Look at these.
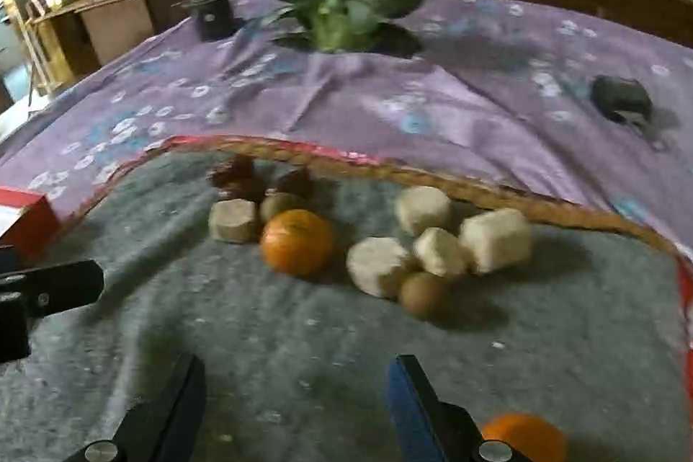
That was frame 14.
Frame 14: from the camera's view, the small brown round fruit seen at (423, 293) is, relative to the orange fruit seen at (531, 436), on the left.
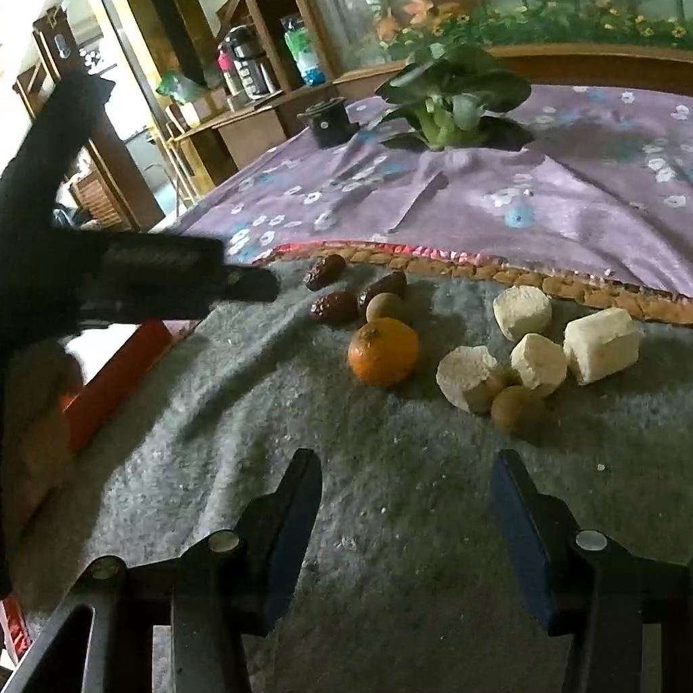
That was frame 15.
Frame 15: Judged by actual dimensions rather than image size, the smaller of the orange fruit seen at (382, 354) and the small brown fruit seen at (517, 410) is the small brown fruit.
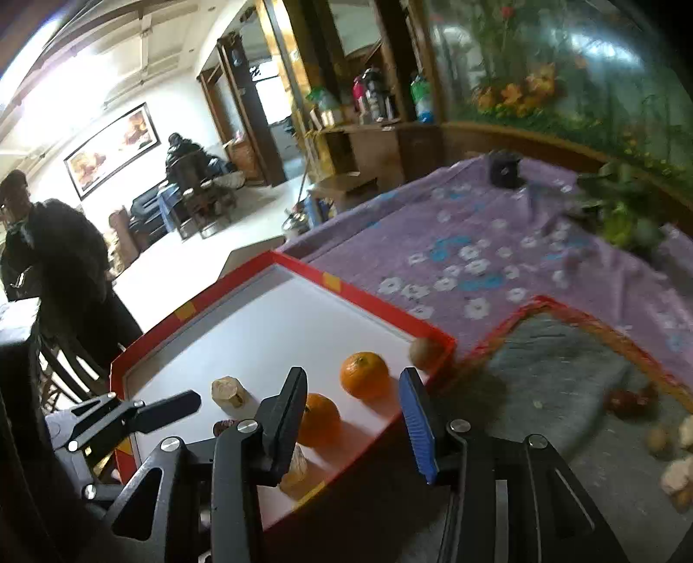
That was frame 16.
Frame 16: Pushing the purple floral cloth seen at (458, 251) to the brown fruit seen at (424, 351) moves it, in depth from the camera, closer
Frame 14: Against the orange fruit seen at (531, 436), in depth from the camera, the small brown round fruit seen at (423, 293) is farther.
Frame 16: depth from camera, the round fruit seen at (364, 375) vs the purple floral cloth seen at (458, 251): closer
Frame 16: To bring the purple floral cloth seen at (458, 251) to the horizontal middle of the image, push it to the left.
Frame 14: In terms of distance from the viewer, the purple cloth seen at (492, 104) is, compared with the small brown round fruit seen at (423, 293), farther.
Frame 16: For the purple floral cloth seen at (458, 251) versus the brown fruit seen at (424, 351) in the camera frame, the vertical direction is up.
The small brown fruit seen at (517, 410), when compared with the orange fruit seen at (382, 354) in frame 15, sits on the right.
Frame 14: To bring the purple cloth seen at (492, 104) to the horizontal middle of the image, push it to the left.
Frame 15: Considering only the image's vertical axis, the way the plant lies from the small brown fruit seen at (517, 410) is up.
